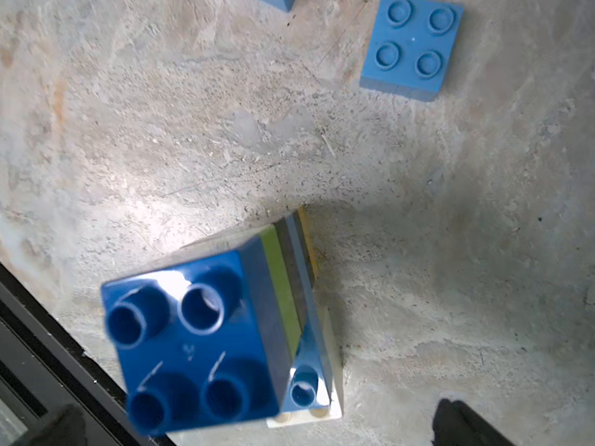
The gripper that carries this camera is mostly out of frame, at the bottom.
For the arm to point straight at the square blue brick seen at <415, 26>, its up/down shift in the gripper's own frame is 0.08 meters up.
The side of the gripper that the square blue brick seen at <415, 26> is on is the right.
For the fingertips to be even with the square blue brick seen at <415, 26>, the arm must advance 0.10 meters.
